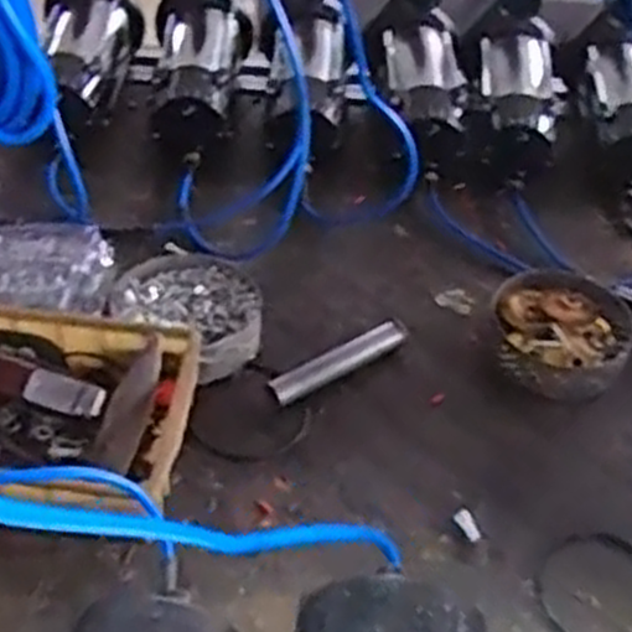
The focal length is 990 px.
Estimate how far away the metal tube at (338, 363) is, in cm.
90.7
